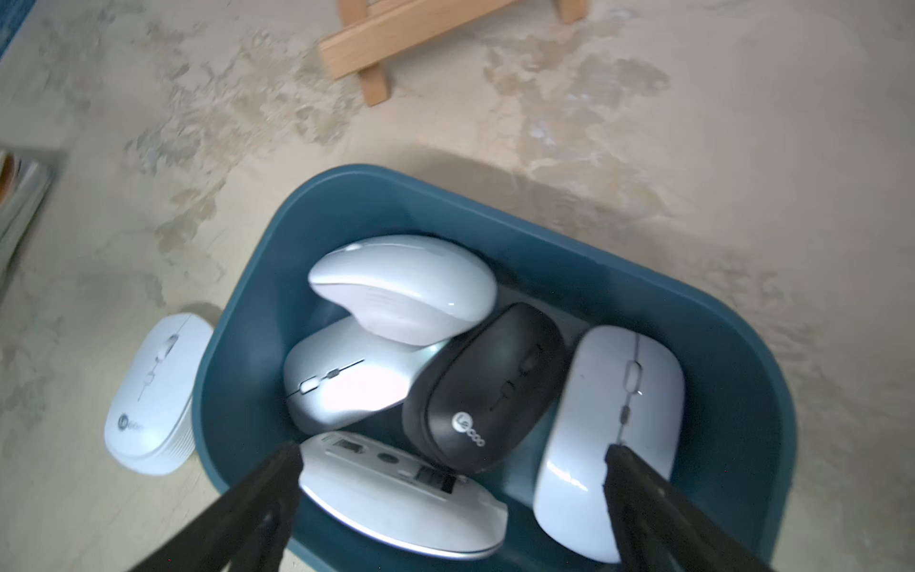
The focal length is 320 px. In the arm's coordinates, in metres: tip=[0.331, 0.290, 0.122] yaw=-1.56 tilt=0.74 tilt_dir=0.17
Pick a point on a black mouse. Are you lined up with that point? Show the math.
Black mouse: at (484, 390)
Where the gripper would land if lowered straight down: (474, 430)
Error right in the picture ≈ 0.005 m
Error up in the picture ≈ 0.018 m
Picture right, in the arm's axes = (cos(yaw), sin(yaw)) = (cos(-1.56), sin(-1.56)) = (0.011, -1.000)
Picture up, in the arm's axes = (-sin(yaw), cos(yaw)) = (1.000, 0.011)
Move = error right × picture right + error up × picture up = 0.005 × (0.011, -1.000) + 0.018 × (1.000, 0.011) = (0.018, -0.005) m
New position = tip + move = (0.331, 0.290) + (0.018, -0.005) = (0.349, 0.285) m
Distance to move = √(0.018² + (-0.005)²) = 0.019 m
Lined up (within 0.02 m)? 0.019 < 0.02, so yes
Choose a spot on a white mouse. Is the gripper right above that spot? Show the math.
White mouse: at (414, 287)
Where the gripper would land if lowered straight down: (474, 430)
Error right in the picture ≈ -0.029 m
Error up in the picture ≈ 0.066 m
Picture right, in the arm's axes = (cos(yaw), sin(yaw)) = (cos(-1.56), sin(-1.56)) = (0.011, -1.000)
Picture up, in the arm's axes = (-sin(yaw), cos(yaw)) = (1.000, 0.011)
Move = error right × picture right + error up × picture up = -0.029 × (0.011, -1.000) + 0.066 × (1.000, 0.011) = (0.066, 0.030) m
New position = tip + move = (0.331, 0.290) + (0.066, 0.030) = (0.397, 0.320) m
Distance to move = √(0.066² + 0.030²) = 0.072 m
Lined up (within 0.02 m)? 0.072 ≥ 0.02, so no
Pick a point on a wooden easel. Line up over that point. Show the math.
Wooden easel: at (389, 25)
Where the gripper would land if lowered straight down: (474, 430)
Error right in the picture ≈ -0.049 m
Error up in the picture ≈ 0.221 m
Picture right, in the arm's axes = (cos(yaw), sin(yaw)) = (cos(-1.56), sin(-1.56)) = (0.011, -1.000)
Picture up, in the arm's axes = (-sin(yaw), cos(yaw)) = (1.000, 0.011)
Move = error right × picture right + error up × picture up = -0.049 × (0.011, -1.000) + 0.221 × (1.000, 0.011) = (0.220, 0.051) m
New position = tip + move = (0.331, 0.290) + (0.220, 0.051) = (0.551, 0.341) m
Distance to move = √(0.220² + 0.051²) = 0.226 m
Lined up already (within 0.02 m)? 0.226 ≥ 0.02, so no
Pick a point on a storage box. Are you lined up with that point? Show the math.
Storage box: at (360, 201)
Where the gripper would land if lowered straight down: (474, 430)
Error right in the picture ≈ -0.065 m
Error up in the picture ≈ 0.117 m
Picture right, in the arm's axes = (cos(yaw), sin(yaw)) = (cos(-1.56), sin(-1.56)) = (0.011, -1.000)
Picture up, in the arm's axes = (-sin(yaw), cos(yaw)) = (1.000, 0.011)
Move = error right × picture right + error up × picture up = -0.065 × (0.011, -1.000) + 0.117 × (1.000, 0.011) = (0.116, 0.066) m
New position = tip + move = (0.331, 0.290) + (0.116, 0.066) = (0.447, 0.356) m
Distance to move = √(0.116² + 0.066²) = 0.133 m
Lined up (within 0.02 m)? 0.133 ≥ 0.02, so no
